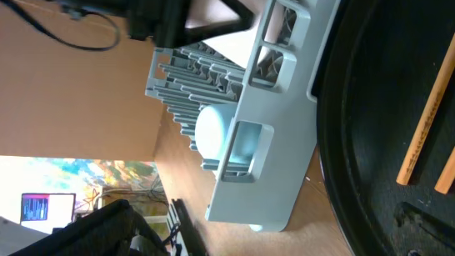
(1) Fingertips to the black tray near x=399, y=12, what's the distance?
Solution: 21.8 centimeters
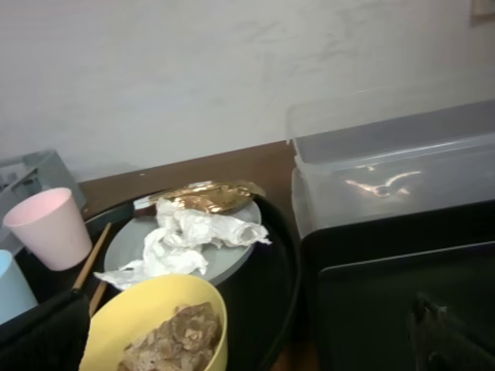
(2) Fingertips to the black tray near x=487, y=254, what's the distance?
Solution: 29.7 centimeters
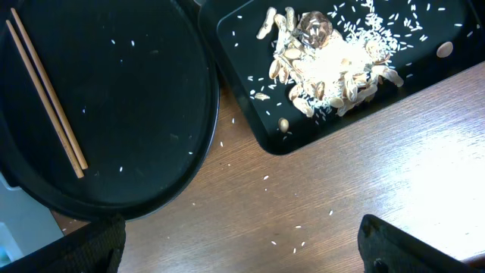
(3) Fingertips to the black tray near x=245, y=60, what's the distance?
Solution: 24.1 centimeters
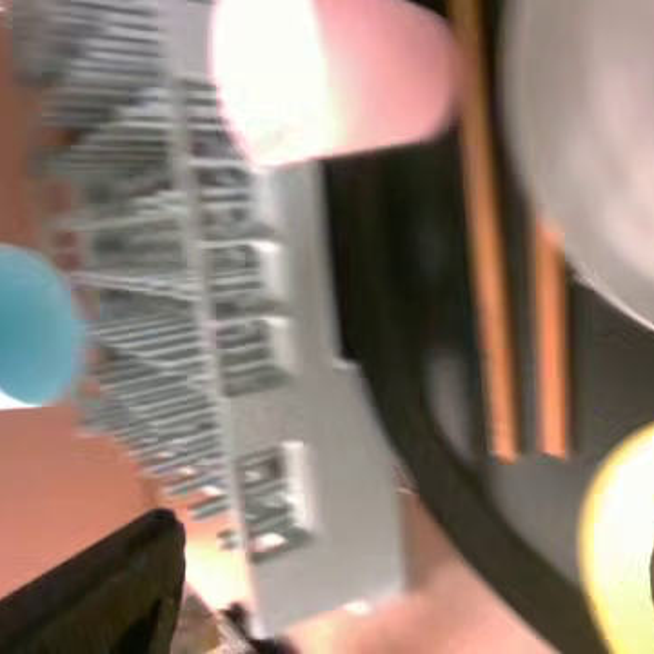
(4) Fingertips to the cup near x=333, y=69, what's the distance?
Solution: 17.7 centimeters
